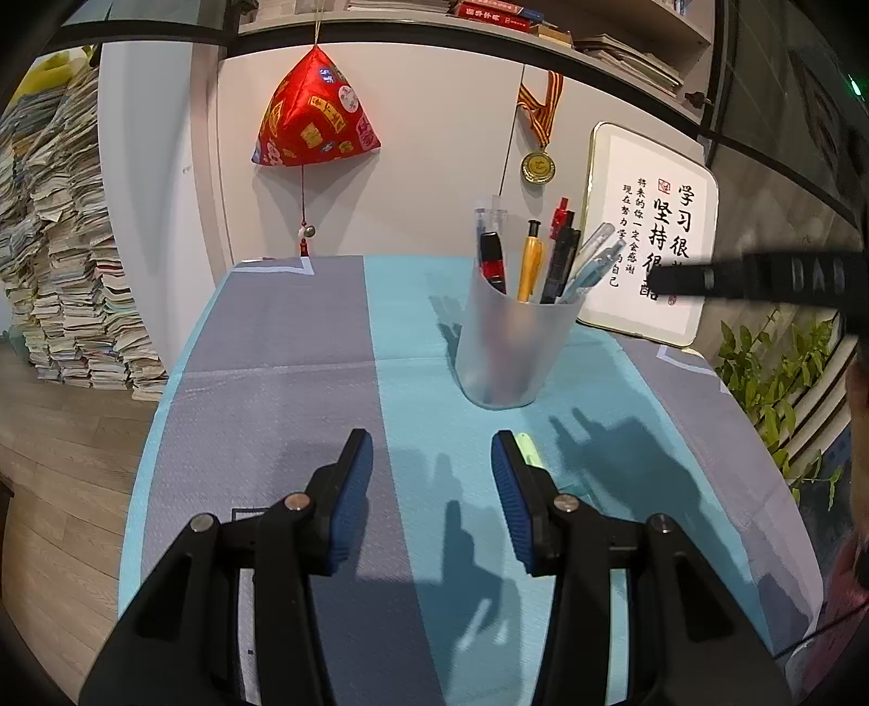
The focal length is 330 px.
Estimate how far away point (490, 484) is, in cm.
19.6
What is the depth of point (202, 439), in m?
0.182
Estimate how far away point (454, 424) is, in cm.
22.8
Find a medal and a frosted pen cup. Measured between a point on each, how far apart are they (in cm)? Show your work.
Medal: at (538, 168), depth ≈ 52.4 cm
Frosted pen cup: at (511, 341), depth ≈ 19.9 cm
Gap across the image ≈ 36.5 cm
Depth gap = 52.4 - 19.9 = 32.5 cm
Distance = √(gap across the image² + depth gap²) = √(36.5² + 32.5²) = 48.9 cm
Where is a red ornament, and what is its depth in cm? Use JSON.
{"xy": [315, 121], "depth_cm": 31.8}
